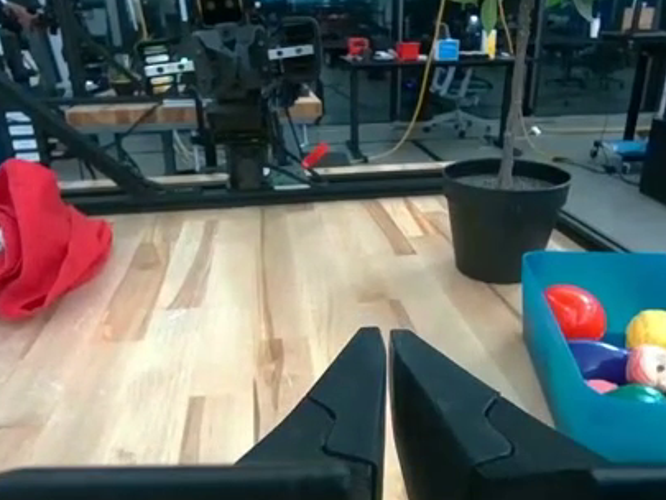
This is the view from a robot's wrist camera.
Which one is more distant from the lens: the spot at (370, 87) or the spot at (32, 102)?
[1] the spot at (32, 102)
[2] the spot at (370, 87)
2
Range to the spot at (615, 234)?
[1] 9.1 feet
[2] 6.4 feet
1
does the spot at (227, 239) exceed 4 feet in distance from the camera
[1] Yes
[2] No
2
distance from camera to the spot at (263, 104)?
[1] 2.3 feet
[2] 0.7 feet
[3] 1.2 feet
1
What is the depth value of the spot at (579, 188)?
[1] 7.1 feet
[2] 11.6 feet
2
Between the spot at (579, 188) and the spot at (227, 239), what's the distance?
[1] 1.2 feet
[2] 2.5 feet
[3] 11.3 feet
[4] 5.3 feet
3
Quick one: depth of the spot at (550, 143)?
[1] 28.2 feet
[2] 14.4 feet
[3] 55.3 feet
2
